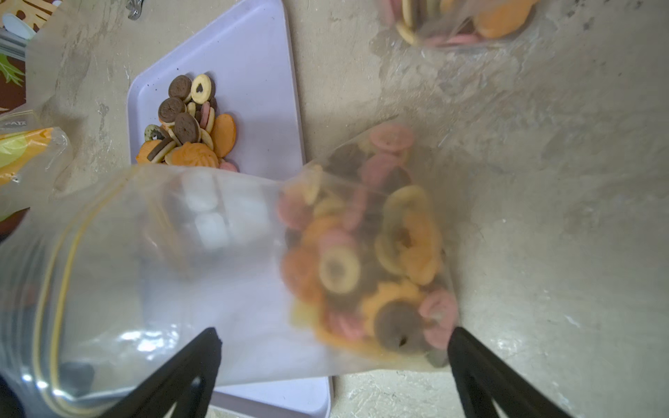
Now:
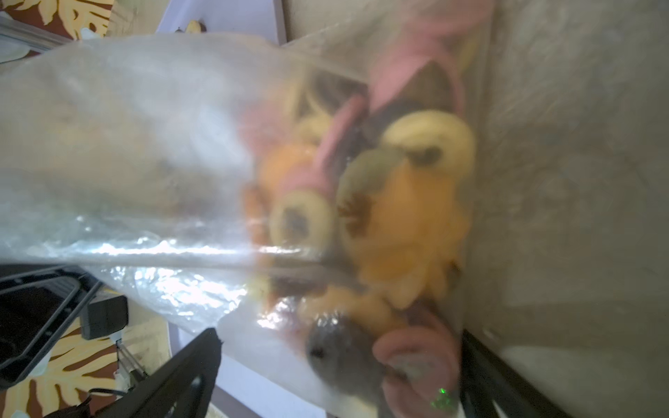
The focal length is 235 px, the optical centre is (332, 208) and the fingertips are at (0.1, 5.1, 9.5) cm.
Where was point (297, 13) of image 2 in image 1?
[308, 104]
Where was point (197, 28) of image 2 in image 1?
[209, 82]
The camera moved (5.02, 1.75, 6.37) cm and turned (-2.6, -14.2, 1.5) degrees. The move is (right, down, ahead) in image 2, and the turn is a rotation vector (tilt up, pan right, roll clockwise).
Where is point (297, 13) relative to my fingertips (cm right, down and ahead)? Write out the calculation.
Same point in image 1: (308, 104)
Lens distortion: small
Corrected for the turn = (308, 104) rotated by (2.6, 14.2, -1.5) degrees = (364, 90)
Shift in y = 90 - 13 = 77 px
Pixels from centre = 90 - 208 = -118 px
Depth = (focal length * move down - pixels from centre * move ahead) / shift = (235 * 1.75 - (-118) * 6.37) / 77 = (411.25 - (-751.66)) / 77 = 1162.91 / 77 = 15.1 cm
Right of the camera ~ -2.3 cm
Down from the camera ~ -11.7 cm
From the fingertips = (right, down, depth) - fingertips = (-2.3, -11.7, 15.1) - (0.1, 5.1, 9.5) = (-2.4, -16.8, 5.6) cm
Would closing now pinch that exact spot? no
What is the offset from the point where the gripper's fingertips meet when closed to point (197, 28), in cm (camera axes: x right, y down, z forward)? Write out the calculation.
Same point in image 1: (209, 82)
Lens distortion: small
Corrected for the turn = (209, 82) rotated by (2.6, 14.2, -1.5) degrees = (271, 83)
Shift in x = 271 - 197 = 74 px
Pixels from centre = 271 - 332 = -61 px
Depth = (focal length * move right - pixels from centre * move ahead) / shift = (235 * 5.02 - (-61) * 6.37) / 74 = (1179.7 - (-388.57)) / 74 = 1568.27 / 74 = 21.2 cm
Right of the camera ~ -12.3 cm
Down from the camera ~ -15.2 cm
From the fingertips = (right, down, depth) - fingertips = (-12.3, -15.2, 21.2) - (0.1, 5.1, 9.5) = (-12.4, -20.3, 11.7) cm
Would closing now pinch that exact spot? no
